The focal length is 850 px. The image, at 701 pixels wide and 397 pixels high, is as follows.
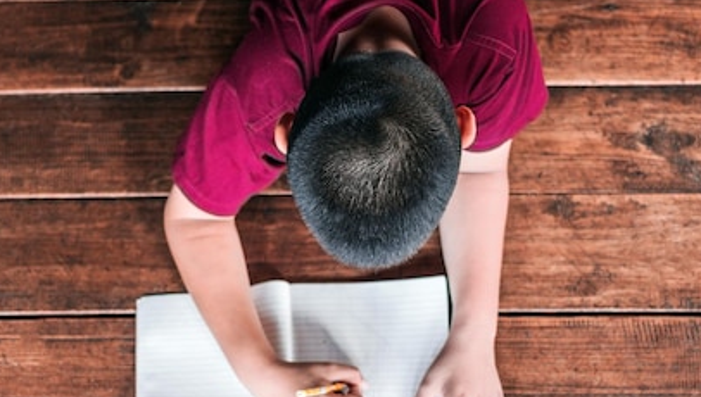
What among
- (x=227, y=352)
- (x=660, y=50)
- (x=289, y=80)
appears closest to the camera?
(x=289, y=80)

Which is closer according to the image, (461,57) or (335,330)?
(461,57)

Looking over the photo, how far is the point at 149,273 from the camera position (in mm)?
913

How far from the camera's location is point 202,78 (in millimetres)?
979

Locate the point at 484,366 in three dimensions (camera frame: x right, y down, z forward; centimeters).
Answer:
(13, 17, 84)

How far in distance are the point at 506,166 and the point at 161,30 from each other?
1.40ft

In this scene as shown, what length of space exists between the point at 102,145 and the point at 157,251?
142mm

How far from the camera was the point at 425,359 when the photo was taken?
86cm

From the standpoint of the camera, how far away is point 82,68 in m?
0.99

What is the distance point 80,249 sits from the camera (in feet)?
3.03

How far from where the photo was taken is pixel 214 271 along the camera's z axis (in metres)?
0.83

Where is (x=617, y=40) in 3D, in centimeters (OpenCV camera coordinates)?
(31, -18, 99)

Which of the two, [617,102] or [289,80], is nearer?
[289,80]

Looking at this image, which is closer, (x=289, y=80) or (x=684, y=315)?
(x=289, y=80)

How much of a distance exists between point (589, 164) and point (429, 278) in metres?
0.23

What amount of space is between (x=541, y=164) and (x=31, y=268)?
569 mm

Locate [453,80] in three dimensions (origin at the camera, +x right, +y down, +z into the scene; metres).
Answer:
(0.08, -0.10, 0.71)

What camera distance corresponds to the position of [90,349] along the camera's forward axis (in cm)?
89

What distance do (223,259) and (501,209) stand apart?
28 cm

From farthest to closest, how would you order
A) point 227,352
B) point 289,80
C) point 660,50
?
point 660,50 > point 227,352 > point 289,80

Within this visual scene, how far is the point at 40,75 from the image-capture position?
98cm

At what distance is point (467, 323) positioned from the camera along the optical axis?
845mm

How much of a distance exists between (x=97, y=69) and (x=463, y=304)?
0.50 meters
